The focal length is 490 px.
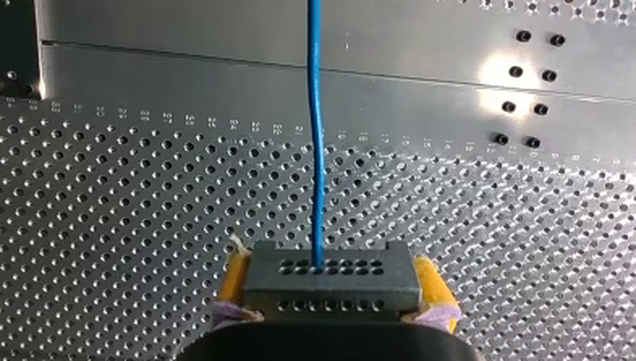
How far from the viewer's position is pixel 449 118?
0.445m

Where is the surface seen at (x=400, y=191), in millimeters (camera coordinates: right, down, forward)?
(79, 11, 464)

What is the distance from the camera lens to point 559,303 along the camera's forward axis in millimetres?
497

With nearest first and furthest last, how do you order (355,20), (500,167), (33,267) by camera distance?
1. (355,20)
2. (500,167)
3. (33,267)

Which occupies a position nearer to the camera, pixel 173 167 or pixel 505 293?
pixel 173 167

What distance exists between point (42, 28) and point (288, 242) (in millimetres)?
285

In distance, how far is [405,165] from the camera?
460 millimetres

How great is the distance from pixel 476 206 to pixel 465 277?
0.251 feet

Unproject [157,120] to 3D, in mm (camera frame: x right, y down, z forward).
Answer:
(-145, -54, 447)

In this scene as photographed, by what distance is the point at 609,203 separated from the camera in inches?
18.38

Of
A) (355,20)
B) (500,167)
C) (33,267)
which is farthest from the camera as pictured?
(33,267)

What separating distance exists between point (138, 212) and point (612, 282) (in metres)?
0.480

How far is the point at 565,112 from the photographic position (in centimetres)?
44.2

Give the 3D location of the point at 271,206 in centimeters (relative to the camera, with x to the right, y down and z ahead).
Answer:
(-4.5, 2.5, 46.9)

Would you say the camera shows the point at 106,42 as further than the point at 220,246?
No

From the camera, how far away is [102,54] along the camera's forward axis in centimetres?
43.1

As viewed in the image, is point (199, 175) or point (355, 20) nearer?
point (355, 20)

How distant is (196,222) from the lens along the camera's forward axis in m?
0.474

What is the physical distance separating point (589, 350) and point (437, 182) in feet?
0.848

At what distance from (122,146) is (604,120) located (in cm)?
44.2

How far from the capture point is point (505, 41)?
16.75 inches

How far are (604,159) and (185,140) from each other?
0.390 m

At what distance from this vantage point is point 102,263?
1.595 ft
